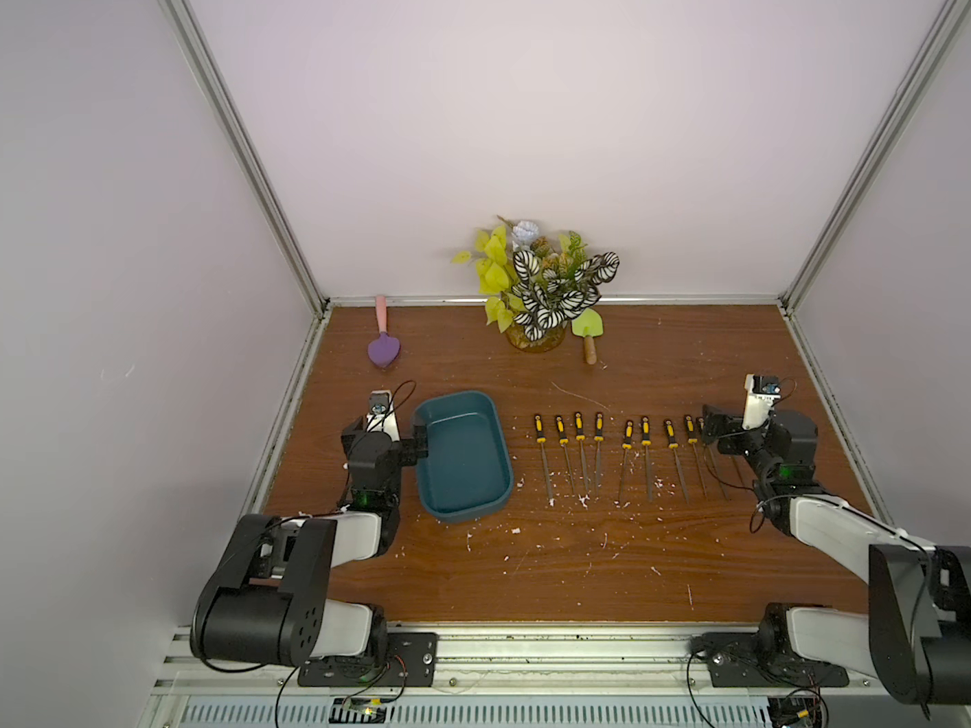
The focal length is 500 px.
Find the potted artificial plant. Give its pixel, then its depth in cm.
(532, 286), 90.1 cm
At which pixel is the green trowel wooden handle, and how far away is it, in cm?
(590, 325), 119.3 cm
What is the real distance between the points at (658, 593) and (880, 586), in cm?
41.4
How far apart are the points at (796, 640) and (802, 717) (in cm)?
18.3
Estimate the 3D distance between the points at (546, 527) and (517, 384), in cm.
31.5
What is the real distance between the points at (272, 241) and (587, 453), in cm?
81.7
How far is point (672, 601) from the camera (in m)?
0.81
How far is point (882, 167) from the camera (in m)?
0.95
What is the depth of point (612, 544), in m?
0.86
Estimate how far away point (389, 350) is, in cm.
114.9
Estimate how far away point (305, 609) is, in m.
0.44
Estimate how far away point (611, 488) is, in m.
0.93
